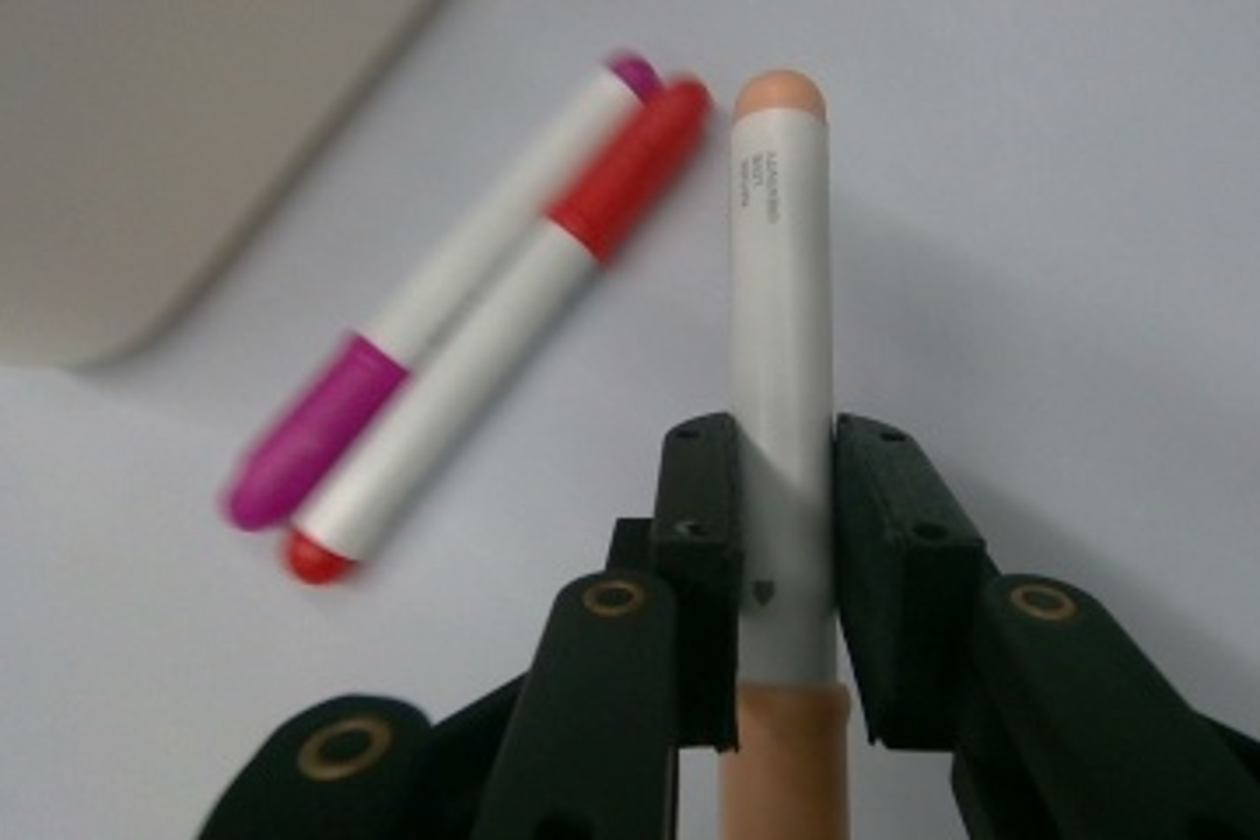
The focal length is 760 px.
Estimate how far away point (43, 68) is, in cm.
13.2
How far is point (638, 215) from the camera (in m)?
0.17
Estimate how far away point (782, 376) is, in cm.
9.5
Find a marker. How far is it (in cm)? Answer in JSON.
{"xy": [306, 439], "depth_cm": 15.8}
